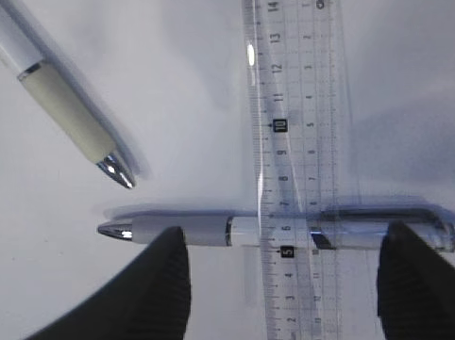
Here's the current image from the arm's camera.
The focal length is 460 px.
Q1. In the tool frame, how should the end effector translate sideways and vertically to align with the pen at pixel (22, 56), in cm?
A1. left by 8.8; up by 3.3

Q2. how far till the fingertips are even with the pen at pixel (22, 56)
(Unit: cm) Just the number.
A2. 6.3

